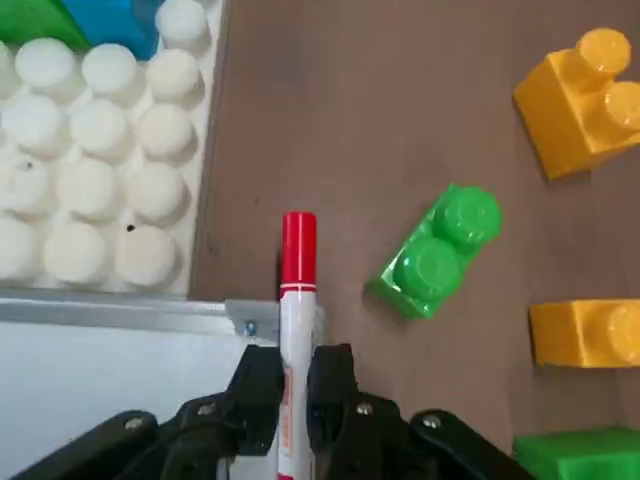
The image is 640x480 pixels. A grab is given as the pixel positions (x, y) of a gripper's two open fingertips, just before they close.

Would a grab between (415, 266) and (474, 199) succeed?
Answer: No

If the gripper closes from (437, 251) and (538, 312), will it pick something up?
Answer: No

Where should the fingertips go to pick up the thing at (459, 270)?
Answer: [[390, 220], [474, 282]]

